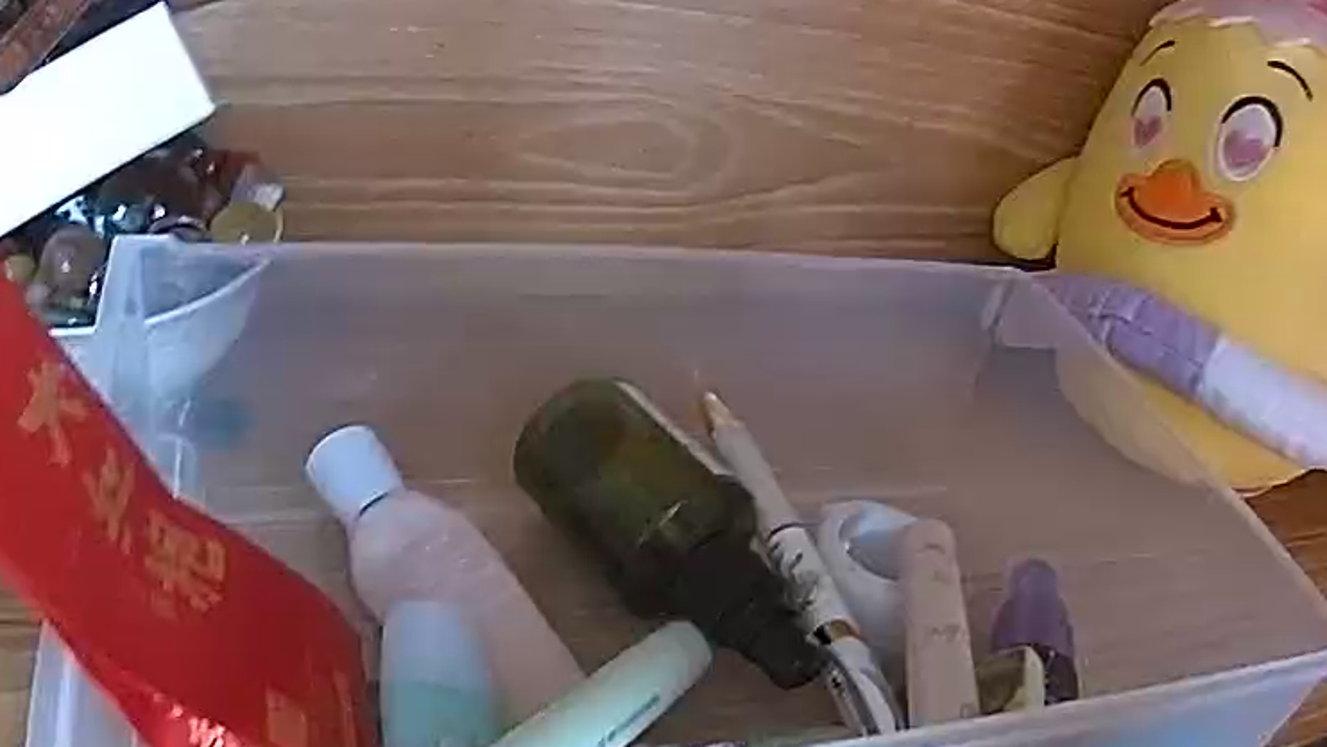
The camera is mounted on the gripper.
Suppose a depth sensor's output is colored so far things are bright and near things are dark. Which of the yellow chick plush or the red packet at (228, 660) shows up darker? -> the red packet
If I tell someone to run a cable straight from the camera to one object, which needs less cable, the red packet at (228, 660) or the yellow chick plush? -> the red packet
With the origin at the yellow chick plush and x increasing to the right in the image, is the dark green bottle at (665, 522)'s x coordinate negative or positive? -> negative
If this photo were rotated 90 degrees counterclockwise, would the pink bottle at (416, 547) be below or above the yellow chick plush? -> below
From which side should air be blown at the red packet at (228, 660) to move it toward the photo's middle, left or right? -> left
